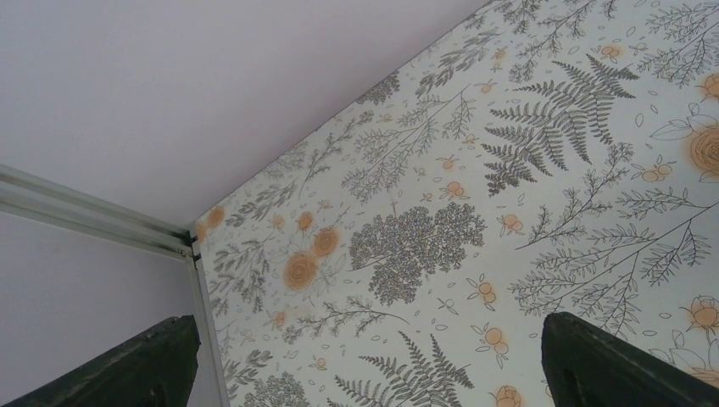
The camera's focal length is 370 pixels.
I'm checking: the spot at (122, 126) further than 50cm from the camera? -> no
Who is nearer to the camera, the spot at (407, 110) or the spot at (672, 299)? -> The spot at (672, 299), I think.
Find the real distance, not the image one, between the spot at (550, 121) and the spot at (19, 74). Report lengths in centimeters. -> ~44.3cm
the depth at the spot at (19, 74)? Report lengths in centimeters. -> 29.0cm.
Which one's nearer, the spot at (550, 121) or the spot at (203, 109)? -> The spot at (550, 121) is closer to the camera.
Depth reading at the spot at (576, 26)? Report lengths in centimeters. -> The camera is 34.6cm from the spot at (576, 26).
